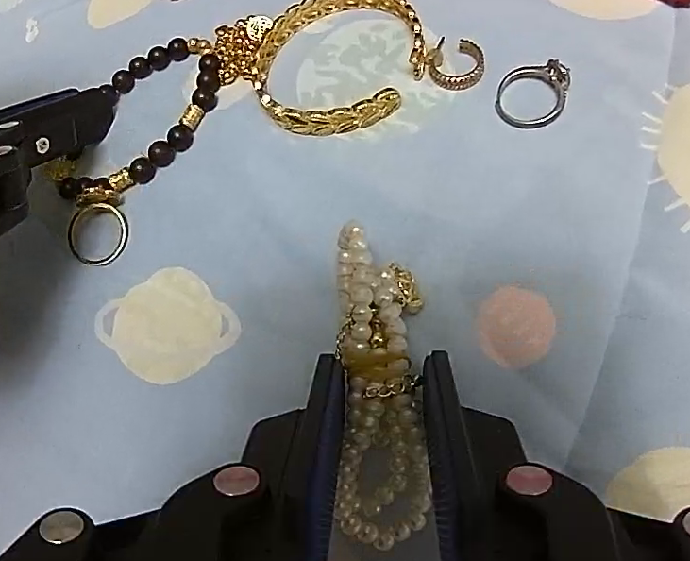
- From where the camera sits, does pixel <290, 536> lie nearer than pixel <132, 207>?
[A] No [B] Yes
- [B]
- For this image, determine the depth of pixel <575, 223>.
[A] 13.9 cm [B] 6.3 cm
- [A]
- What's the range from the camera to pixel <164, 369>?
[A] 15.2 cm [B] 44.6 cm [C] 8.8 cm [D] 26.0 cm
- [A]
